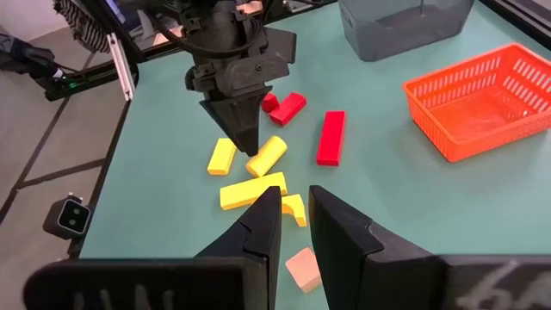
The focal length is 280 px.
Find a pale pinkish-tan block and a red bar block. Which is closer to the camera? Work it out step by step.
Pale pinkish-tan block: pixel (301, 263), depth ≈ 28.0 cm
Red bar block: pixel (270, 103), depth ≈ 46.2 cm
Comparison: 28.0 < 46.2
Closer: pale pinkish-tan block
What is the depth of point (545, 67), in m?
0.32
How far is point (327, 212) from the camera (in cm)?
8.2
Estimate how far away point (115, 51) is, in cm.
63.5
